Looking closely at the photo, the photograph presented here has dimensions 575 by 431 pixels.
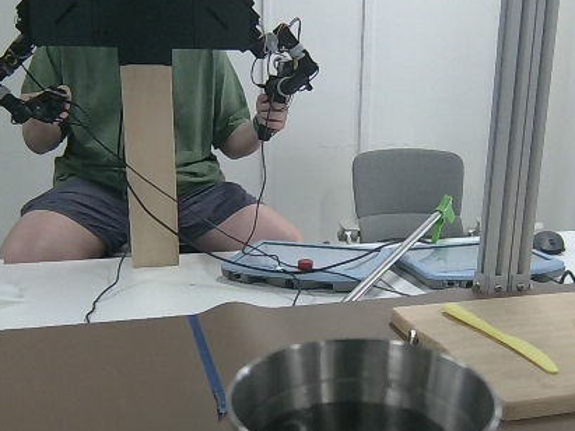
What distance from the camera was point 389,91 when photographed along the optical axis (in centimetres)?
280.5

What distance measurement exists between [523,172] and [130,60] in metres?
0.78

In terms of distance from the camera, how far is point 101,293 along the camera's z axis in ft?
3.76

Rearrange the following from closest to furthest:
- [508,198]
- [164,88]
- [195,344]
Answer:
[195,344] < [508,198] < [164,88]

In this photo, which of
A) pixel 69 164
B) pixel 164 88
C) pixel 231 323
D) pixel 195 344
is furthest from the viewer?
pixel 69 164

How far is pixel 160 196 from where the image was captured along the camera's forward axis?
4.300 ft

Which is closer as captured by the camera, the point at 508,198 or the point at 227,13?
the point at 508,198

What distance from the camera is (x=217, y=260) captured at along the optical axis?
1370 millimetres

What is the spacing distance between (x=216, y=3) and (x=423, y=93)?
68.34 inches

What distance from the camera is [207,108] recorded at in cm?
175.9

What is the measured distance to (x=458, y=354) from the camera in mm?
592

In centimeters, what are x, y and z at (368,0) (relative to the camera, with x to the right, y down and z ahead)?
(33.0, -86.9, 270.7)

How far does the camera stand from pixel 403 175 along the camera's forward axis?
248.2cm

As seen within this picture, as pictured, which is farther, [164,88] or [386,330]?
[164,88]

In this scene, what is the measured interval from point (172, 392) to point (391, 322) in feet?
0.90

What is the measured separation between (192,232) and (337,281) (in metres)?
0.58

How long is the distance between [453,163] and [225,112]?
1.08 metres

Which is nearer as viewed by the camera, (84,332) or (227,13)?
(84,332)

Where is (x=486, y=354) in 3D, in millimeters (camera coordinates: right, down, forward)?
(185, 129, 592)

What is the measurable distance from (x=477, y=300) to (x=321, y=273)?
0.45 metres

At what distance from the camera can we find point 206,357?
2.062ft

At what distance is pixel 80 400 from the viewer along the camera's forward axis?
1.777 ft

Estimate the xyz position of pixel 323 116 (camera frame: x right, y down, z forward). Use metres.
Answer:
(0.153, -0.410, 2.754)
